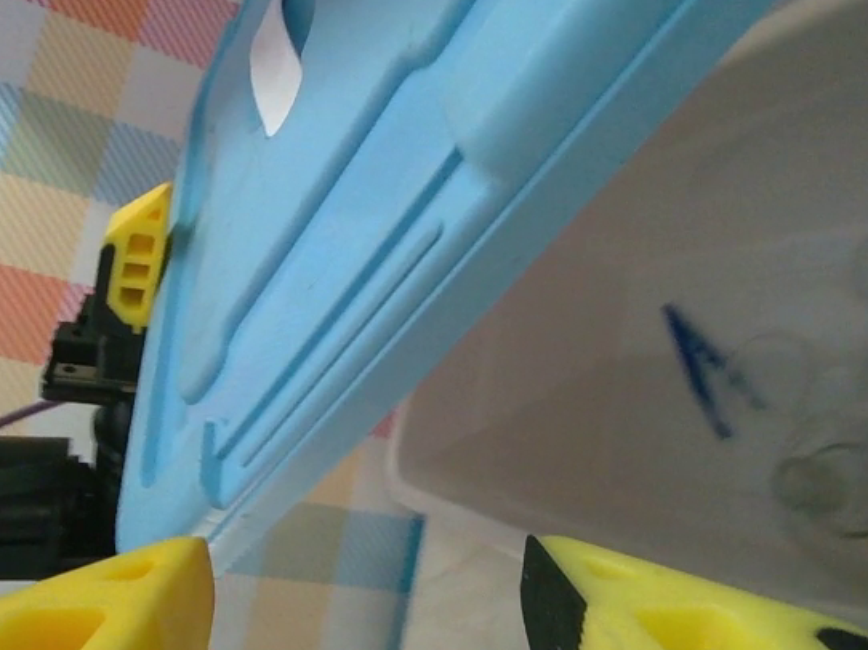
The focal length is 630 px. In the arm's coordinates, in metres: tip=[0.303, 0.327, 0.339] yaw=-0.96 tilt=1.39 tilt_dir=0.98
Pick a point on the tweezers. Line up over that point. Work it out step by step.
Tweezers: at (699, 369)
Spot straight below the gripper: right of the picture
Error right in the picture ~ -0.123 m
Error up in the picture ~ 0.220 m
Picture right, in the arm's axes = (cos(yaw), sin(yaw)) = (cos(-0.96), sin(-0.96)) = (0.574, -0.819)
Picture up, in the arm's axes = (-sin(yaw), cos(yaw)) = (0.819, 0.574)
Move = error right * picture right + error up * picture up = -0.123 * (0.574, -0.819) + 0.220 * (0.819, 0.574) = (0.110, 0.227) m
New position = tip + move = (0.303, 0.327) + (0.110, 0.227) = (0.413, 0.554) m
Length of the move = sqrt(0.110**2 + 0.227**2) = 0.252 m
Lined up already (within 0.02 m)? 0.252 >= 0.02, so no
